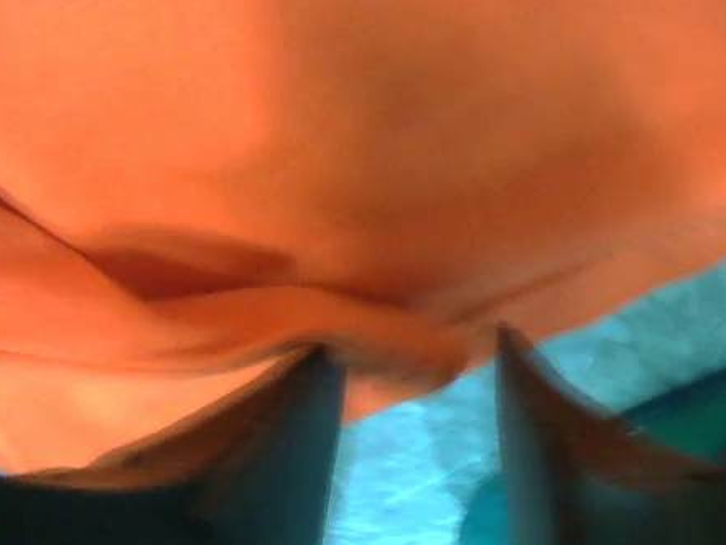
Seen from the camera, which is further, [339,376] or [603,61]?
[339,376]

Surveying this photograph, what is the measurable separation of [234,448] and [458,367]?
0.093 m

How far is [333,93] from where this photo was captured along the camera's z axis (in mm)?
107

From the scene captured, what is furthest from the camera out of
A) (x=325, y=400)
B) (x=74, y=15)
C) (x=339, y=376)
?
(x=339, y=376)

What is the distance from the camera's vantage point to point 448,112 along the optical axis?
11.1cm

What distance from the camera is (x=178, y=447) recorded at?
0.081 metres

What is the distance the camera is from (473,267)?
0.447 feet

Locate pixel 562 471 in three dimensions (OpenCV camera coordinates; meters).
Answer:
(0.021, 0.021, 0.066)

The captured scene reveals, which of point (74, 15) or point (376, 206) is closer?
point (74, 15)

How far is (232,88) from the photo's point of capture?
0.344 feet

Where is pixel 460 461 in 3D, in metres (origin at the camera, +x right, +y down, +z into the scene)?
(0.033, 0.064, 0.216)

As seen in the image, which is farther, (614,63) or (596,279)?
(596,279)

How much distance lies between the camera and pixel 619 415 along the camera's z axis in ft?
0.656

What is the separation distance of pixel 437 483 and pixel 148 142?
0.532ft

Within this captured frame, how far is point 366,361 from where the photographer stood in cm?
15.6

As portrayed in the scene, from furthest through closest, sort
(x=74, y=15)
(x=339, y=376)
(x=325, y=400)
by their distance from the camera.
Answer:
(x=339, y=376) > (x=325, y=400) > (x=74, y=15)

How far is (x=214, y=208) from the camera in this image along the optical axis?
4.89 inches

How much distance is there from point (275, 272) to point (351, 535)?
6.30 inches

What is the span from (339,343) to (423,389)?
3.6cm

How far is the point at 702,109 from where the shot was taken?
0.112 metres

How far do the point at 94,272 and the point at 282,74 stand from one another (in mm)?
60

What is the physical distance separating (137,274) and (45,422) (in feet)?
0.220

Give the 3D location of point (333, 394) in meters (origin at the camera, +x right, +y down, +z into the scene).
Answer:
(-0.005, 0.023, 0.127)
